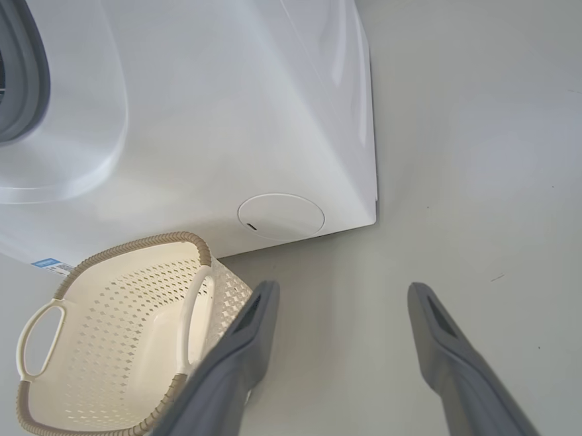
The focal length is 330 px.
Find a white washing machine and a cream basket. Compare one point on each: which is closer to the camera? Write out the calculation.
White washing machine: at (134, 120), depth ≈ 25.8 cm
Cream basket: at (149, 300), depth ≈ 49.8 cm
Depths: 25.8 < 49.8
Closer: white washing machine
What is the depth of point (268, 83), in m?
0.23
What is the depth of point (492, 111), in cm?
41.7
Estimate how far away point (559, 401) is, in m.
0.26
